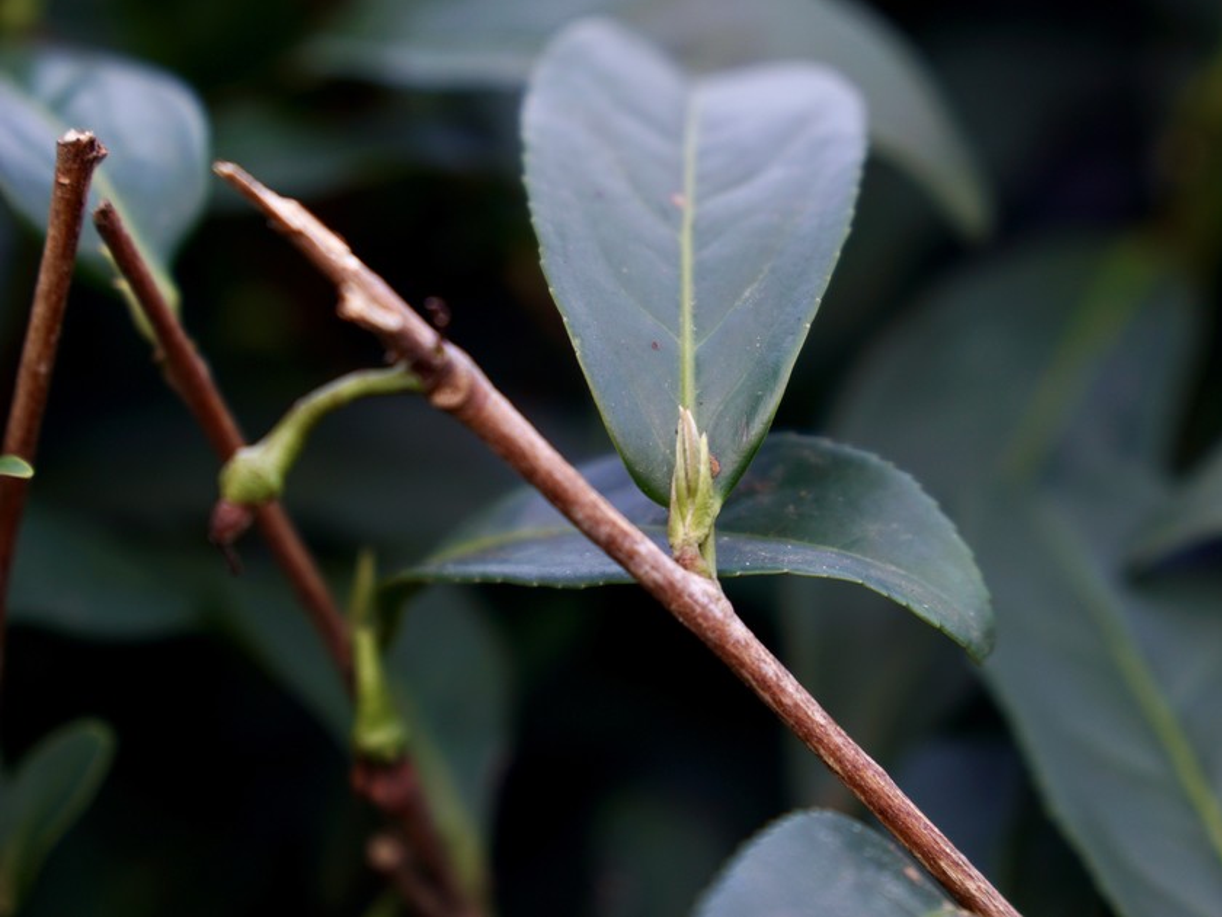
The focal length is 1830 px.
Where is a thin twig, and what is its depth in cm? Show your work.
Location: (223, 435)
Endpoints: (101, 204), (354, 680)
Size in the image = √((354 - 101)² + (680 - 204)²) = 539 px
Physical size ≈ 5.0 cm
Distance = focal length · physical size / size in the image = 1830 · 5.0 / 539 = 17.0 cm
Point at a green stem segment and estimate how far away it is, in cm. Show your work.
Location: (373, 679)
Endpoints: (361, 555), (381, 763)
Size in the image = √((381 - 361)² + (763 - 555)²) = 209 px
Physical size ≈ 2.0 cm
Distance = focal length · physical size / size in the image = 1830 · 2.0 / 209 = 17.5 cm
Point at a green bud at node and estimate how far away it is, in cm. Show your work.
Location: (693, 499)
Endpoints: (687, 409), (696, 571)
Size in the image = √((696 - 687)² + (571 - 409)²) = 162 px
Physical size ≈ 1.3 cm
Distance = focal length · physical size / size in the image = 1830 · 1.3 / 162 = 14.7 cm
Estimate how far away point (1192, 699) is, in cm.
19.4
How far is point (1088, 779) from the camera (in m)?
0.184
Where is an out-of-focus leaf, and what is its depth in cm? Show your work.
Location: (755, 534)
Endpoints: (406, 574), (965, 548)
Size in the image = √((965 - 406)² + (574 - 548)²) = 560 px
Physical size ≈ 4.9 cm
Distance = focal length · physical size / size in the image = 1830 · 4.9 / 560 = 16.0 cm
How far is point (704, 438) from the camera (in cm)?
15.3
